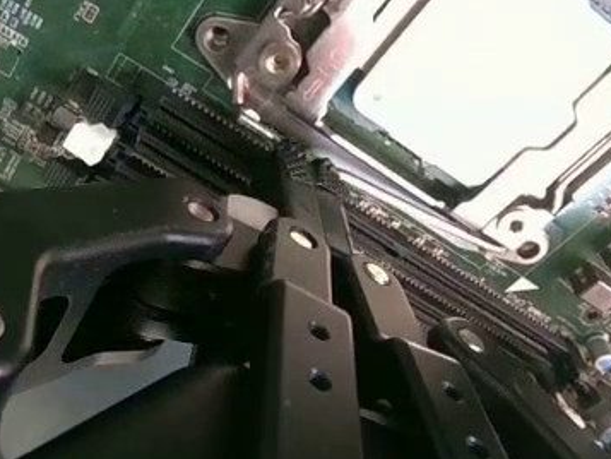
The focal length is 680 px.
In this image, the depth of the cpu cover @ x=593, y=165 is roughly 16.0 cm.
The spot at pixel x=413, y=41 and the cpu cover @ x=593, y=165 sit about 5.4 cm from each other.
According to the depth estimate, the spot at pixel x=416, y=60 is 13.9 cm from the camera.
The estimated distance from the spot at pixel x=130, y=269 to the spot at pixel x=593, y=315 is 13.8 cm.
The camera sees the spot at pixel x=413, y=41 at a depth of 13.7 cm.
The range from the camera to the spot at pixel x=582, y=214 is 17.2 cm.
